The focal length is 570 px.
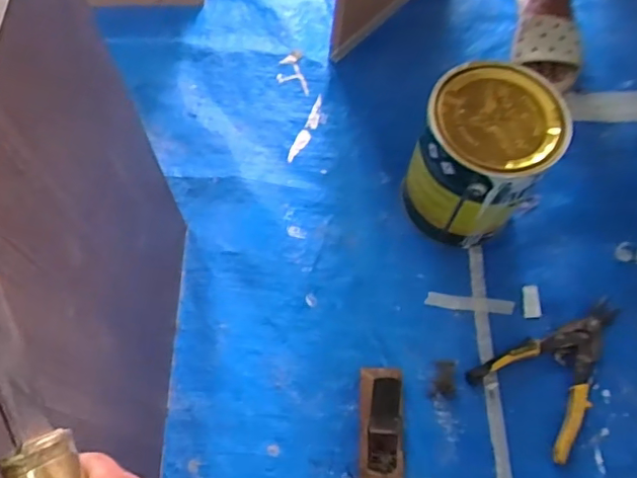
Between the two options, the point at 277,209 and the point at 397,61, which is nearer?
the point at 277,209

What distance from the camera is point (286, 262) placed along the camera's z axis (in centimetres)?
76.8

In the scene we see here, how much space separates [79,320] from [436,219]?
47.8 cm

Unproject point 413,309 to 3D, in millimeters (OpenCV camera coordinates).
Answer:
(130, 96, 770)

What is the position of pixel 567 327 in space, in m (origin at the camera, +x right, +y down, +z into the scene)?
(0.326, 0.116, 0.741)

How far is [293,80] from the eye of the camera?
0.915 m

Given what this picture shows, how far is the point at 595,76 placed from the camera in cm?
95.1

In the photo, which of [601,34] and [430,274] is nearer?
[430,274]

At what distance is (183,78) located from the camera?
0.906 meters

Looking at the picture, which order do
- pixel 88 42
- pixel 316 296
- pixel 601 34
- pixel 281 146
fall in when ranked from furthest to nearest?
pixel 601 34
pixel 281 146
pixel 316 296
pixel 88 42

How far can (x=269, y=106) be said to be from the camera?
2.941 feet

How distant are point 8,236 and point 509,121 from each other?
535mm

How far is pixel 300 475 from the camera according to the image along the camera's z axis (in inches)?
26.51

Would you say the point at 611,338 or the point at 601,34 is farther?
the point at 601,34

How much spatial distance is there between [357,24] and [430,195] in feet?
1.247

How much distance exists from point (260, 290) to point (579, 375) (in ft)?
1.395

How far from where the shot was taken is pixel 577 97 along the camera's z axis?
92.5cm

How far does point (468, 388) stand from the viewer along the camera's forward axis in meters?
0.714

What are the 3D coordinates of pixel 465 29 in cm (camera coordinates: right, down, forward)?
(24.7, -35.1, 95.0)

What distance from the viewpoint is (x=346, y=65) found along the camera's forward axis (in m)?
0.923

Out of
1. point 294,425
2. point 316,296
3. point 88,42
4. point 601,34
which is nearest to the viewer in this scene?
point 88,42

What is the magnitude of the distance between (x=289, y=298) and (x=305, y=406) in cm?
14.3

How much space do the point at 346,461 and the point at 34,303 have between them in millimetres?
458
